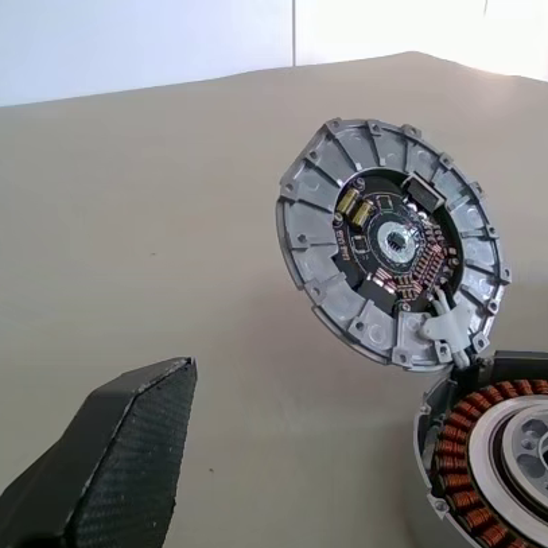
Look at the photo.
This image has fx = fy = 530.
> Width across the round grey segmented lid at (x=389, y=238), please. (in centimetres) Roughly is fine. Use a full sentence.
Width-wise, the round grey segmented lid at (x=389, y=238) comes in at 8 cm.
